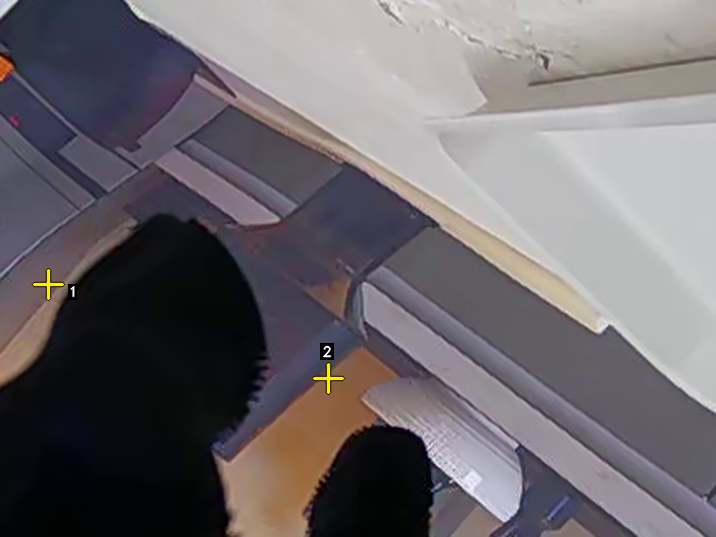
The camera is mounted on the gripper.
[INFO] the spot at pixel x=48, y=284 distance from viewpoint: 89.9 centimeters
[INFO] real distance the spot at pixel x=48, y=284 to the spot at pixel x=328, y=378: 34.8 centimeters
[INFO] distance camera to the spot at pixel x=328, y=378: 68.3 centimeters
